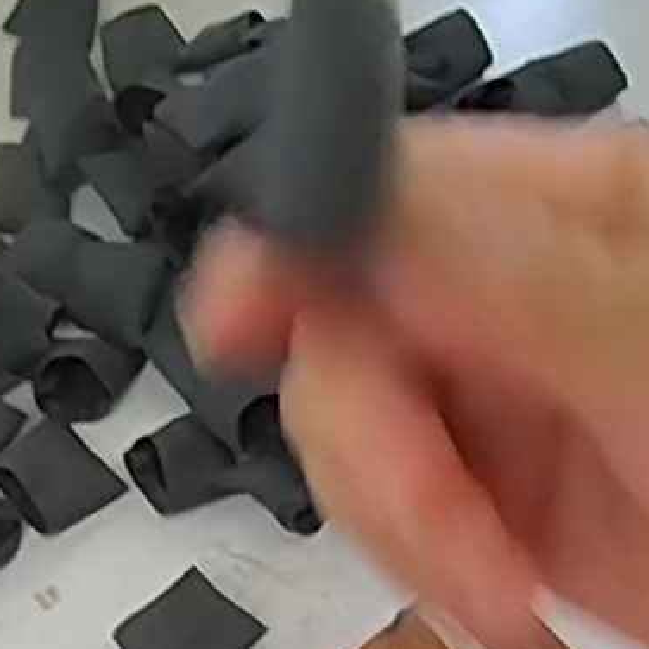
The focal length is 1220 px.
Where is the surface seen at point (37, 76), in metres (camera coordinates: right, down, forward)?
(-0.134, -0.115, 0.579)

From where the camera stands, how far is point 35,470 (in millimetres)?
446

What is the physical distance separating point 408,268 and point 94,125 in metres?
0.39

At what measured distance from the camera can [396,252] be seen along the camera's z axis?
154 millimetres

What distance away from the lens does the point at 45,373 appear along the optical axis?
1.523 feet

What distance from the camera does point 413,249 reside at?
0.15 m

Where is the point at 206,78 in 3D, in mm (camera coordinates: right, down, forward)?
(-50, -104, 525)

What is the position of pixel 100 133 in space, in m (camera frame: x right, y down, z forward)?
(-0.094, -0.080, 0.519)

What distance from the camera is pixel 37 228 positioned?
1.633 ft

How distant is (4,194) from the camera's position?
513mm

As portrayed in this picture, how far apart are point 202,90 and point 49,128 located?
0.228 ft

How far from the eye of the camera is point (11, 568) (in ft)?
1.41

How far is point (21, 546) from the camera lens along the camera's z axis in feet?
1.43

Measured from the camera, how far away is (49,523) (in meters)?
0.44
